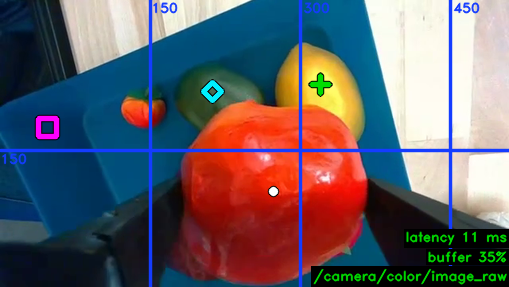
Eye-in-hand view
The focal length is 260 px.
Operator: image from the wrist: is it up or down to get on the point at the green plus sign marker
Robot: up
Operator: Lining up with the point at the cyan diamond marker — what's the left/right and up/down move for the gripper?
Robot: 0.039 m to the left, 0.027 m up
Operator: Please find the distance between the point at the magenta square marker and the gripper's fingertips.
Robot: 0.206 m
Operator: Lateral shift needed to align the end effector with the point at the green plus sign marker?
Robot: 0.030 m to the right
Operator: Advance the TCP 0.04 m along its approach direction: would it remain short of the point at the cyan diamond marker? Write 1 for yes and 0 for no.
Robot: 1
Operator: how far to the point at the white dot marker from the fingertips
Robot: 0.026 m
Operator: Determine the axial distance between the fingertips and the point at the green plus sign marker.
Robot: 0.065 m
